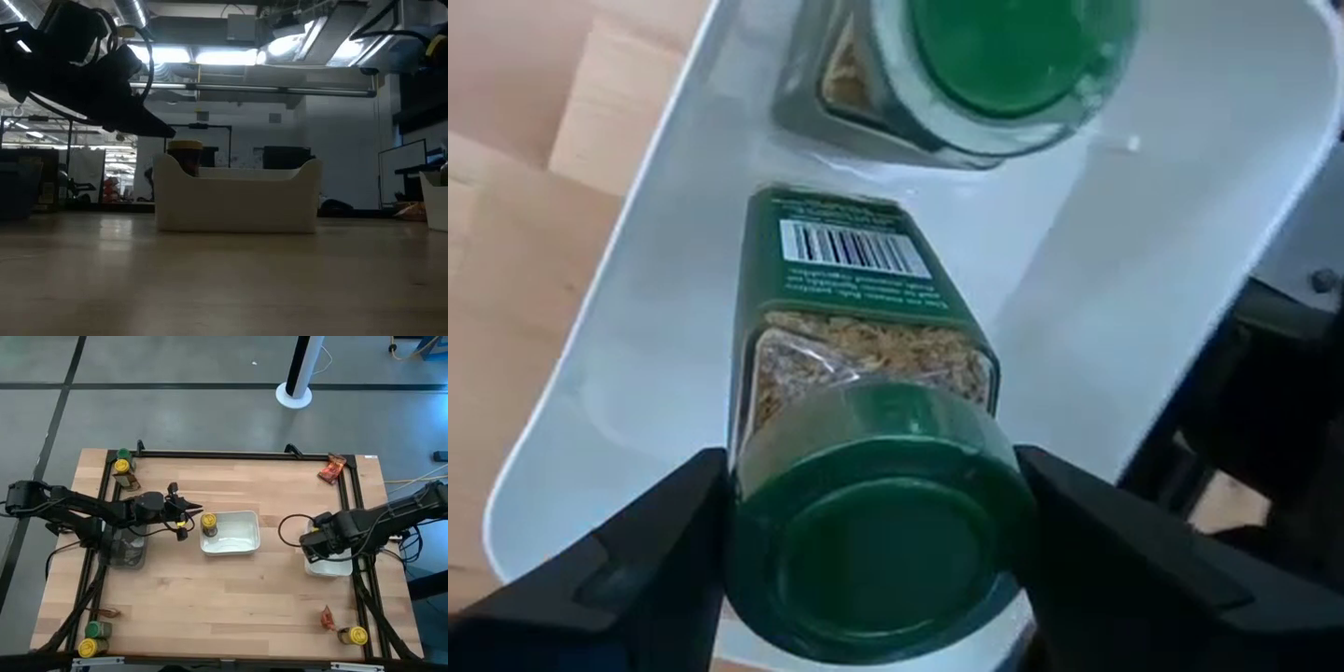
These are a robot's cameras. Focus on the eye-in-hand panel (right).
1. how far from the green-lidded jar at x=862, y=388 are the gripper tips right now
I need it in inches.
Close to 0.9 inches.
